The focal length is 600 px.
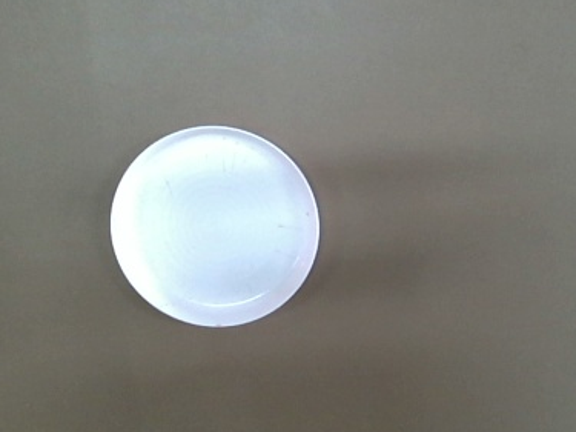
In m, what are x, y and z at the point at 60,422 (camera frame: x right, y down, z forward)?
(-0.230, 0.208, 0.593)

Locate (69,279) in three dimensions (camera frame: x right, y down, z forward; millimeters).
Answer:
(-205, 60, 559)

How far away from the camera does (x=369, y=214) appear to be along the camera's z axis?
551 millimetres

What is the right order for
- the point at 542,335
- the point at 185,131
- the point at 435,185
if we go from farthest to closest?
the point at 542,335
the point at 435,185
the point at 185,131

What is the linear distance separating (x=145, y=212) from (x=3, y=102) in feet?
0.499

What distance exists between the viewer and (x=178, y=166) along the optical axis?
53.3 centimetres

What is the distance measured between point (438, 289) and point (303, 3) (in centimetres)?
28.9

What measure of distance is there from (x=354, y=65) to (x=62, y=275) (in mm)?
329

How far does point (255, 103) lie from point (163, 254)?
161 mm

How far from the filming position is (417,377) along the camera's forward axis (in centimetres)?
59.0

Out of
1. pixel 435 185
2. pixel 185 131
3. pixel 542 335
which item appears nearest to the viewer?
pixel 185 131

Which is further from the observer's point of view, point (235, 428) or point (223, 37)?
point (235, 428)

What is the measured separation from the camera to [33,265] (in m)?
0.554

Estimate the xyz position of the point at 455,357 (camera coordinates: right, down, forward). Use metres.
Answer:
(0.168, 0.142, 0.587)

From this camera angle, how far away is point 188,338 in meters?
0.575

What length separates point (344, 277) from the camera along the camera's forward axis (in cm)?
56.5

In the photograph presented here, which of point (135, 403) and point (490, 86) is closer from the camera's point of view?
point (490, 86)

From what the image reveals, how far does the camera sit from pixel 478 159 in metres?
0.542

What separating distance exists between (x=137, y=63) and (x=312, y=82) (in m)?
0.151

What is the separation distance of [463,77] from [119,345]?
1.332 feet

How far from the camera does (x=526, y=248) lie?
22.17 inches

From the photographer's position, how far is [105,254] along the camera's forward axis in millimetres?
554

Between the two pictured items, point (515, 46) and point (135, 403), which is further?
point (135, 403)
